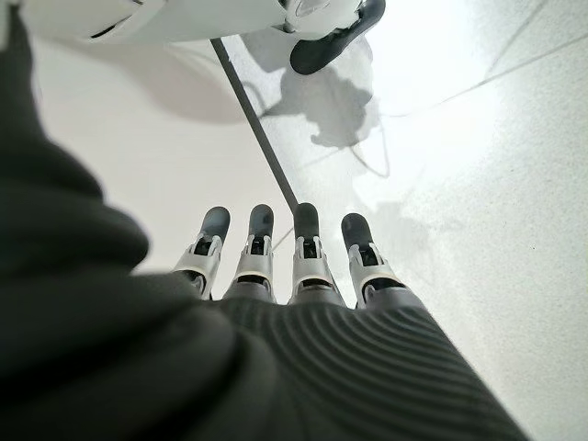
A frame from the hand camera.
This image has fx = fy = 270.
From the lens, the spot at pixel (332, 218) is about 0.620m away.
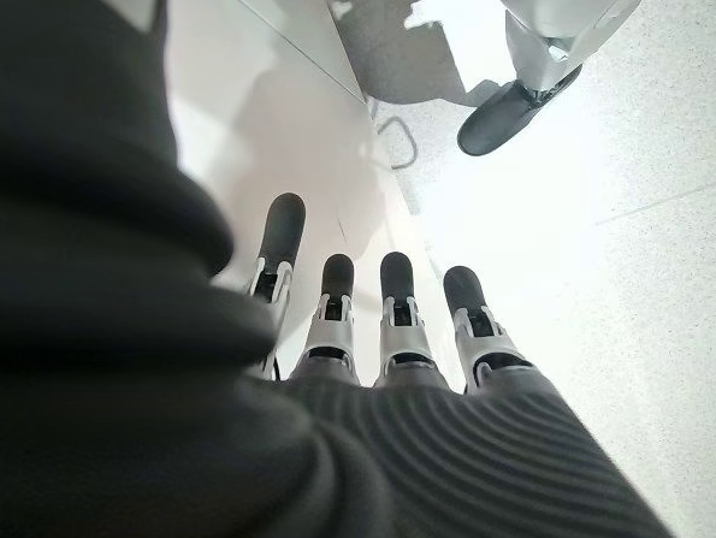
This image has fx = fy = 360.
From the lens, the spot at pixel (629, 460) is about 0.658m away.
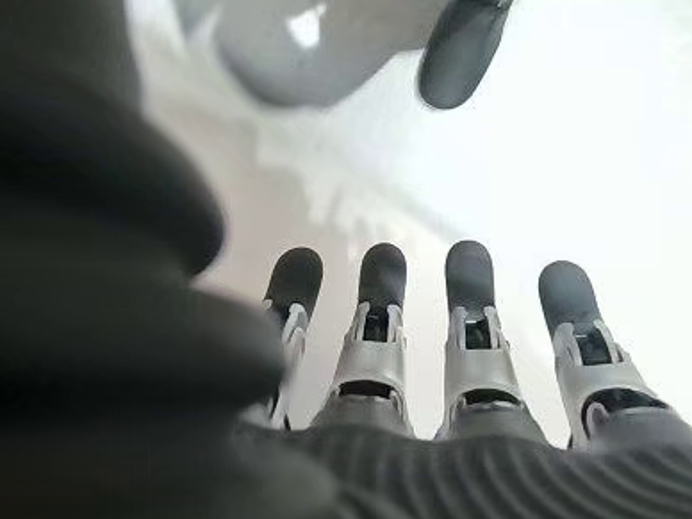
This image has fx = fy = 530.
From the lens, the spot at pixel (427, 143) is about 0.570m away.
